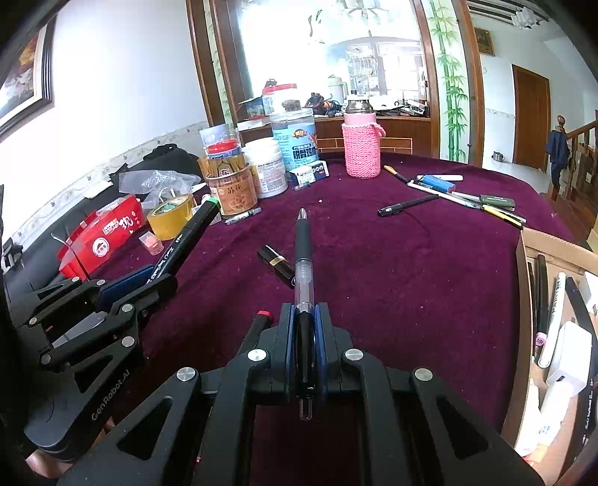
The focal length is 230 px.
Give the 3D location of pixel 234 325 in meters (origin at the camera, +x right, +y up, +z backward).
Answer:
(-0.064, -0.071, -0.210)

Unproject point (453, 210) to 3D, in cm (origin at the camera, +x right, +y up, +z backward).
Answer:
(25.8, 7.1, -32.1)

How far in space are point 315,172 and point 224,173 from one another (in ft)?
0.649

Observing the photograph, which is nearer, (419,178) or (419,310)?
(419,310)

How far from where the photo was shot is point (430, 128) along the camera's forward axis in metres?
0.885

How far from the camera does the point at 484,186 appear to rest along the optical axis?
14.92 inches

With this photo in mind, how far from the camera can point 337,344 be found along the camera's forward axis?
88 millimetres

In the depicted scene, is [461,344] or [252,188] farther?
[252,188]

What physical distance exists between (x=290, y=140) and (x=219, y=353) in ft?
1.421

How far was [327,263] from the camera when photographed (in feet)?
0.867

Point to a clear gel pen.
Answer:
(303,262)

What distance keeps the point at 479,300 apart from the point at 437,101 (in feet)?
3.641

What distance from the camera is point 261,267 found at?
0.277 metres

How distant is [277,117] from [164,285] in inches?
17.40

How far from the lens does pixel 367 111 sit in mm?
389

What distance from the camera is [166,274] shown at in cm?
14.0

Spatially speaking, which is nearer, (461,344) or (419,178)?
(461,344)

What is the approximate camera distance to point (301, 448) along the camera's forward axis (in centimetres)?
11.3
